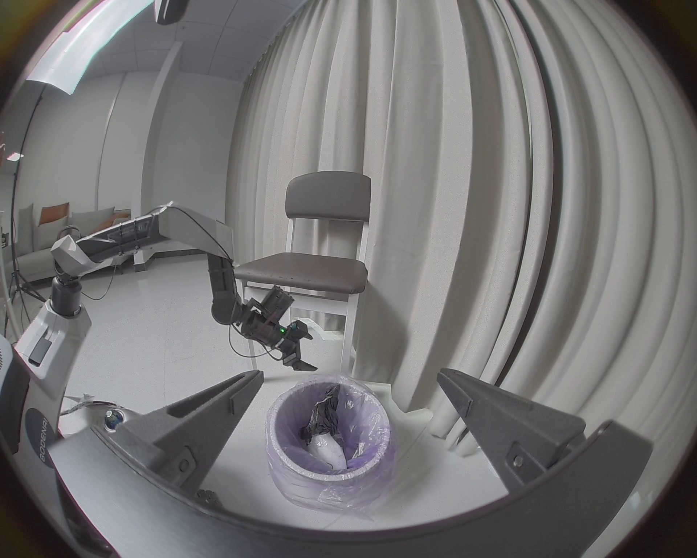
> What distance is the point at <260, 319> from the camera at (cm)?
34.7 centimeters
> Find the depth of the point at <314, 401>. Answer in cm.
37.4 centimeters
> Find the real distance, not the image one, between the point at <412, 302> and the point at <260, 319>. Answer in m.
0.432 meters
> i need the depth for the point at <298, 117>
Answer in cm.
83.0 centimeters
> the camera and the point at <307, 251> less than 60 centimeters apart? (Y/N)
N
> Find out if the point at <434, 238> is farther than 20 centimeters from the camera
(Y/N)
Y
